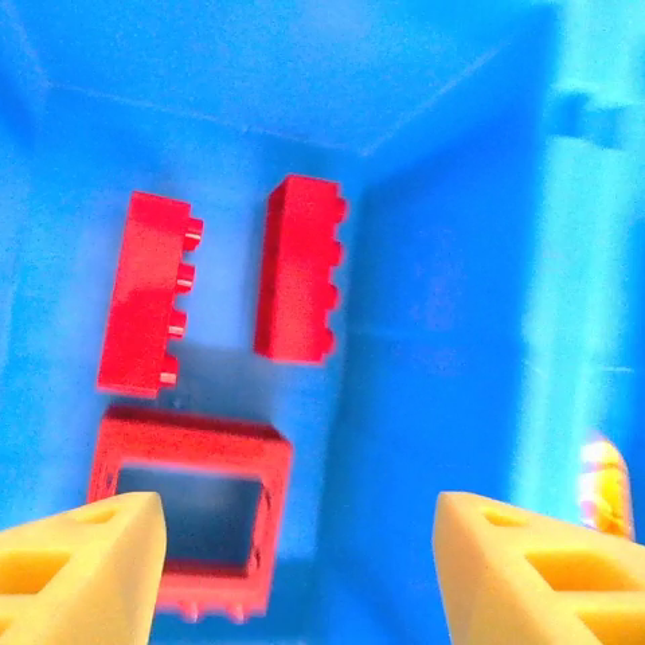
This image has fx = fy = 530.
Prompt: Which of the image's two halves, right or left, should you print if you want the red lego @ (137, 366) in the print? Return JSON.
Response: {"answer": "left"}

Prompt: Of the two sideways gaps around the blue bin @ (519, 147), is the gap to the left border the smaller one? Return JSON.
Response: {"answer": "no"}

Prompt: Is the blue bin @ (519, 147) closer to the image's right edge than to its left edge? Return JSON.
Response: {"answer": "yes"}

